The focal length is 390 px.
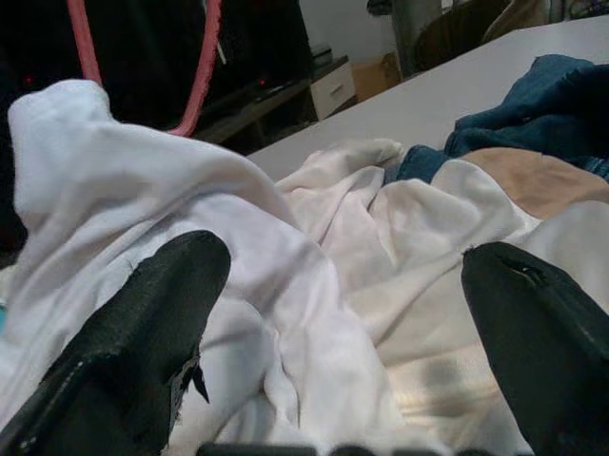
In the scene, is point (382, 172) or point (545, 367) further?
point (382, 172)

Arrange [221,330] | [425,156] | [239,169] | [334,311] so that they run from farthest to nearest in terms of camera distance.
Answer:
1. [425,156]
2. [334,311]
3. [239,169]
4. [221,330]

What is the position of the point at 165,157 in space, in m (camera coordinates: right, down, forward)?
(-0.055, -0.027, 0.148)

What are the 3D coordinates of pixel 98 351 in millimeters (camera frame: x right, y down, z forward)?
(-31, 19, 57)

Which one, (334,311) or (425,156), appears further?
(425,156)

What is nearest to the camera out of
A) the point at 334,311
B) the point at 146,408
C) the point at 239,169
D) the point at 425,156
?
the point at 146,408

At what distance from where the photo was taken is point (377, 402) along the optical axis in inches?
6.53

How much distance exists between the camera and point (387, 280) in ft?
0.744

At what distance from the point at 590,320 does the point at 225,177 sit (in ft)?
0.452

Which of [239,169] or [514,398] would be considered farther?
[239,169]

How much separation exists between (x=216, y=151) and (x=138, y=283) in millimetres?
98

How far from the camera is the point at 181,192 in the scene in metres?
0.153

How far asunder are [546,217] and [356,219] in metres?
0.119

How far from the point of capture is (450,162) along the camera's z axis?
26.0 cm

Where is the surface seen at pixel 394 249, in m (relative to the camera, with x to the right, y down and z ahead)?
(0.055, 0.015, 0.243)

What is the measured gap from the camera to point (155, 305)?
67mm

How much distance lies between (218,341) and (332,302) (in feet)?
0.245

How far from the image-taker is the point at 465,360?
0.564 ft

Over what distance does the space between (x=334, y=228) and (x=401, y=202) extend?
2.01 inches

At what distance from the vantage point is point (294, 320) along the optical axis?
18.7cm

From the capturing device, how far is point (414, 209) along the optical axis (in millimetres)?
258

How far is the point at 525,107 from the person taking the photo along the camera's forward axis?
364 millimetres
